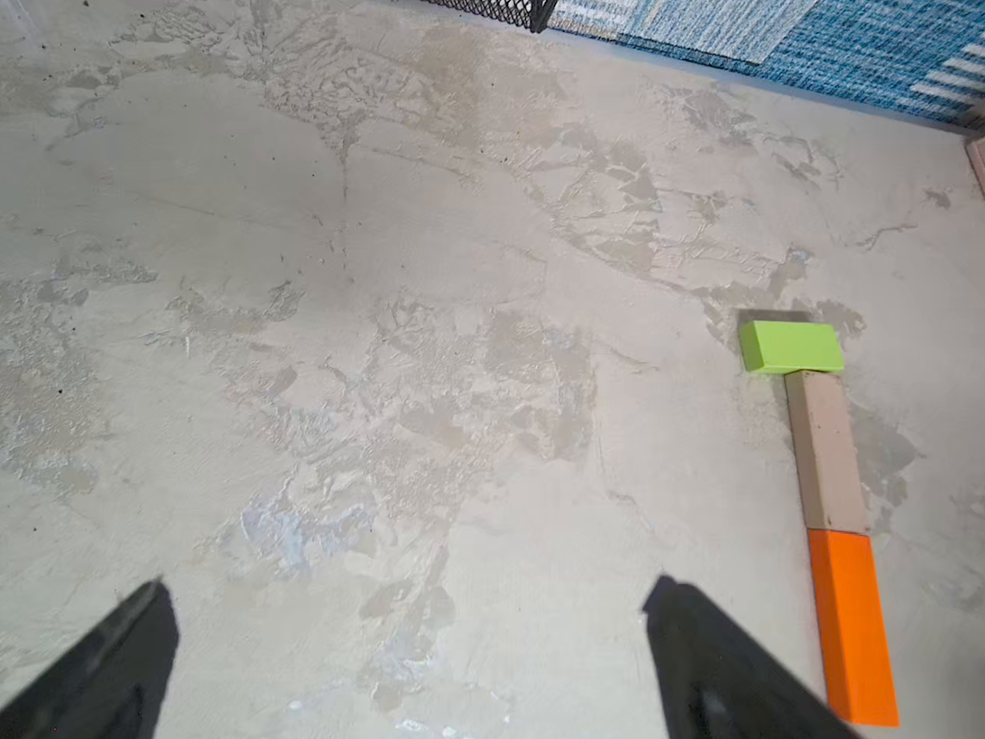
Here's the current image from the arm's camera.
Which way must you shift to be aligned with the orange block located at <849, 607>: left or right?
right
From the tips of the fingers, how far is it to the lime-green block located at <782, 344>?
33.0 cm
Check the distance from my fingertips to the tan block located at <833, 507>.
32.5 cm
